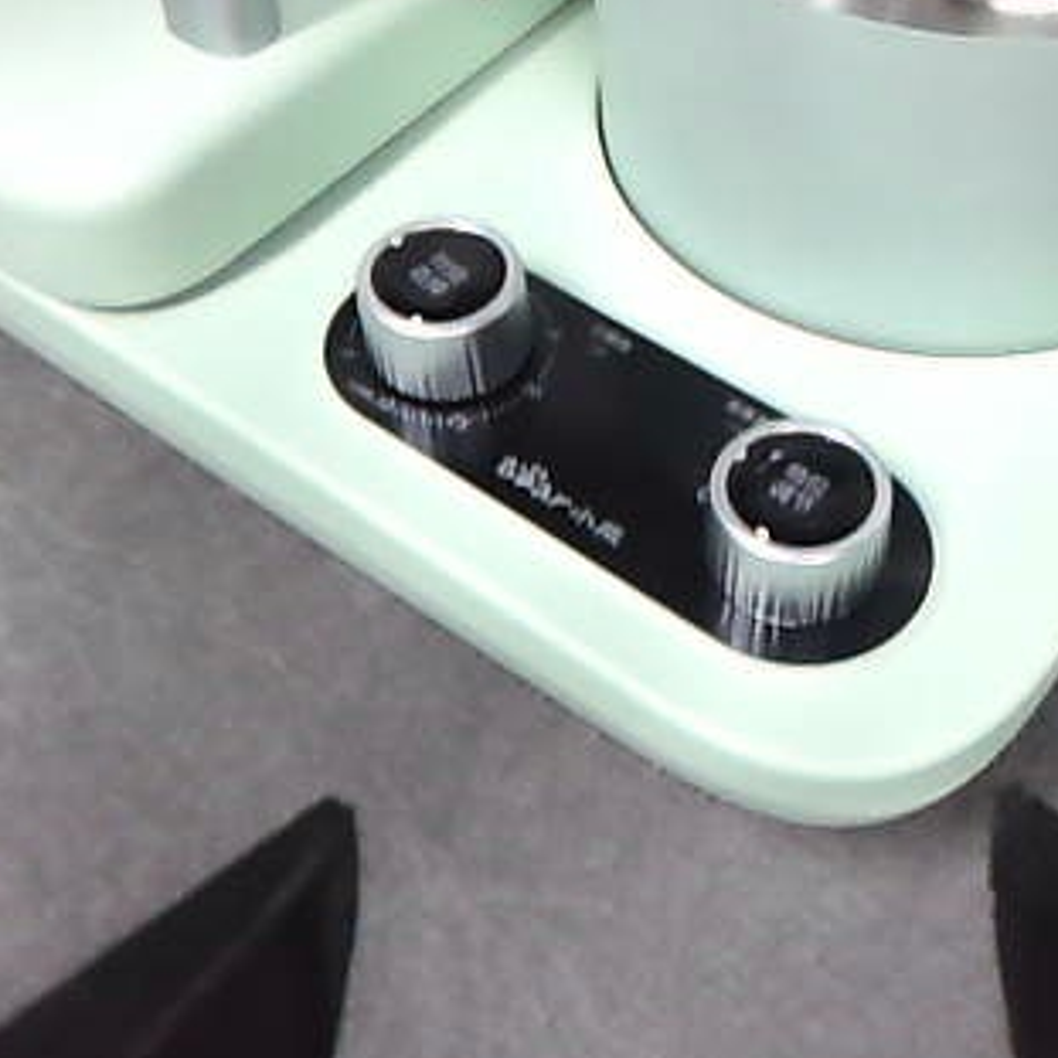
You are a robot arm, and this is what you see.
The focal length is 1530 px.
Any idea how wide the knob @ (447,321) is? Tell me briefly.
=> About 0.032 metres across.
What is the depth value of the knob @ (447,321)? Tell me briefly.
=> Approximately 0.295 metres.
